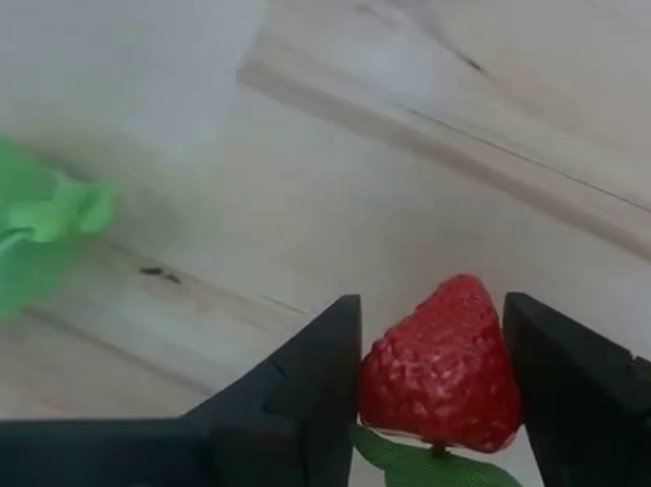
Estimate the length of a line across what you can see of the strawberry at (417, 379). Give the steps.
Actual span ~ 2.8 cm
Edges: (360, 396), (508, 354)
Span in the image = sqrt((508 - 360)**2 + (396 - 354)**2) = 154 px
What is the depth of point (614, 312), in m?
0.120
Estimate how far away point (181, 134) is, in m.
0.123
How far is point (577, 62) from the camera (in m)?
0.114
